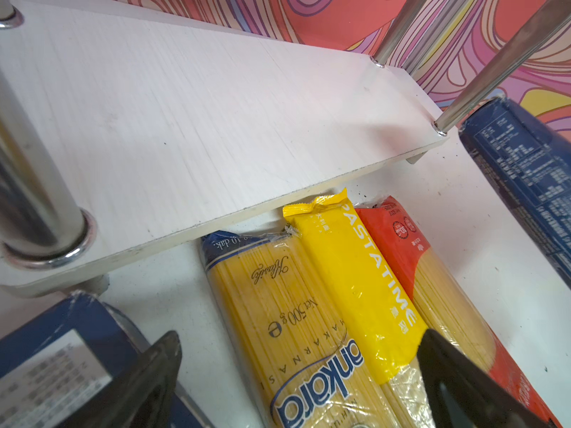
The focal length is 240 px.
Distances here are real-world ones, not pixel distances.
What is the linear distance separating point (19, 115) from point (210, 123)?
0.411 feet

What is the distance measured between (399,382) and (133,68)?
0.31 m

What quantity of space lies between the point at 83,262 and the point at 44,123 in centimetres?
8.3

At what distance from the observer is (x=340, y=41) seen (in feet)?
1.89

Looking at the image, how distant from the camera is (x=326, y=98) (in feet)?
0.93

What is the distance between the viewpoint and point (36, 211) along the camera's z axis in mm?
91

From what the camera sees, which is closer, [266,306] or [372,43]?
[266,306]

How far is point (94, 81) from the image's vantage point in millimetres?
167

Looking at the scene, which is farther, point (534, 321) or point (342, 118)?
point (534, 321)

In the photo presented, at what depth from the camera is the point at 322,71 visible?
0.32m

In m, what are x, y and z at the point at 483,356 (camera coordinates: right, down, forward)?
(0.197, 0.132, 0.229)

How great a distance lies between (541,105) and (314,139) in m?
0.70

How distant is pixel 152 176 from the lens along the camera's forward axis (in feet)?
0.49

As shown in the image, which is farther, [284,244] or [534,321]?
[534,321]

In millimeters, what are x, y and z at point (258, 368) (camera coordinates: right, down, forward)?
(-17, 95, 159)

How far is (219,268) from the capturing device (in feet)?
0.60

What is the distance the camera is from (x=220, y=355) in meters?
0.17

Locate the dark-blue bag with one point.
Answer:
[546, 178]
